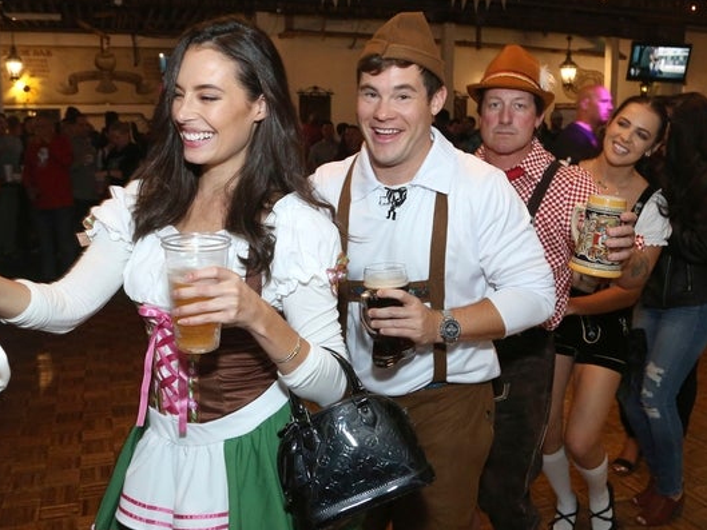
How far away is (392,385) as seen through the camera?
2.20 meters

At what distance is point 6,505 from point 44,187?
507 cm

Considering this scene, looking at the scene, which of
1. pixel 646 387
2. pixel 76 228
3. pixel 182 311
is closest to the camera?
pixel 182 311

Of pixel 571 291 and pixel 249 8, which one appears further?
pixel 249 8

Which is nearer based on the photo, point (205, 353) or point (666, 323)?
point (205, 353)

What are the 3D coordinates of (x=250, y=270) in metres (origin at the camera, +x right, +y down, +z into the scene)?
(-0.21, 0.01, 1.61)

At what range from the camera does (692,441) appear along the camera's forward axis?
168 inches

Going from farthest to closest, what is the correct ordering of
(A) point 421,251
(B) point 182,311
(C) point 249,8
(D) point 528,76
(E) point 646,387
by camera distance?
1. (C) point 249,8
2. (E) point 646,387
3. (D) point 528,76
4. (A) point 421,251
5. (B) point 182,311

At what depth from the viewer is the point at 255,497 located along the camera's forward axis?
1.61 metres

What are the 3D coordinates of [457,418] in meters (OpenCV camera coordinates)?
(0.29, 0.42, 2.21)

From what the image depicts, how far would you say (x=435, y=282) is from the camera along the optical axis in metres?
2.14

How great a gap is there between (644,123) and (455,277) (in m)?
1.46

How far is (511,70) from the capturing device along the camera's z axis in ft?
9.19

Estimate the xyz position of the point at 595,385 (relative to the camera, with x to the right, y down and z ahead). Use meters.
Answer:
(0.92, 0.46, 3.06)

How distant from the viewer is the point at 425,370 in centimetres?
220

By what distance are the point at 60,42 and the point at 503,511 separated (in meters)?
15.9

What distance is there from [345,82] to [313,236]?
1401cm

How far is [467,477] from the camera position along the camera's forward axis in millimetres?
2235

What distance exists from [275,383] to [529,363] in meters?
1.26

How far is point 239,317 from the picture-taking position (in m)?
1.36

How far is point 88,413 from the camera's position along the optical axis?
4.63 m

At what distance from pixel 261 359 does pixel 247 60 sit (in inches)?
25.2
